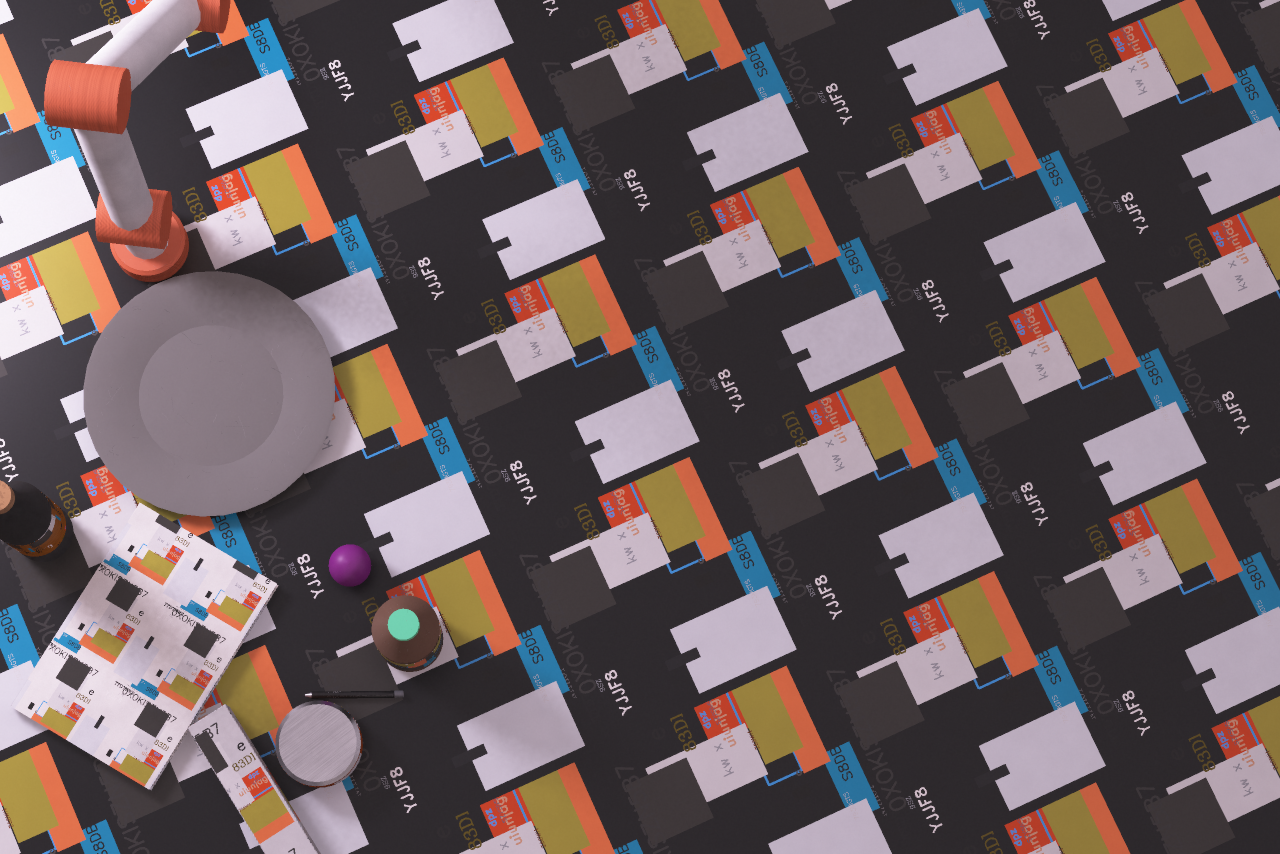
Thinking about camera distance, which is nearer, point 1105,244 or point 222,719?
point 222,719

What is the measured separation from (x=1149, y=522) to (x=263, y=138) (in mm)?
1012

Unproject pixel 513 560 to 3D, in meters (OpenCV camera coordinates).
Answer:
(-0.130, 0.137, 2.541)

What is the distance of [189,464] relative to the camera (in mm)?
2542

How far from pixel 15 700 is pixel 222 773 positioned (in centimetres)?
22.6

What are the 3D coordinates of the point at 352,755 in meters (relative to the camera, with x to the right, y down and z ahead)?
(-0.286, 0.326, 2.462)

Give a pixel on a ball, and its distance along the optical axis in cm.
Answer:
[349,565], 249.0 cm

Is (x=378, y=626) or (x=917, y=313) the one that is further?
(x=917, y=313)

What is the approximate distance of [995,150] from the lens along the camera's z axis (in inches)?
104.15

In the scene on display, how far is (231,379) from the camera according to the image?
2.56 m

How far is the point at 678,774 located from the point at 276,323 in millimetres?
622

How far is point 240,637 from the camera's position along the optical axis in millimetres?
2501

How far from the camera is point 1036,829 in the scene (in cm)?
250.9

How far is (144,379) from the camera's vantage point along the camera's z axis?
2.56m

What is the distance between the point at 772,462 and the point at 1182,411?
43.5 cm

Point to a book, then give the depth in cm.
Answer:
[144,646], 249.6 cm

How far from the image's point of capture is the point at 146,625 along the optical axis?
2.50 metres

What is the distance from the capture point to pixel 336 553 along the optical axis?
2.50 metres
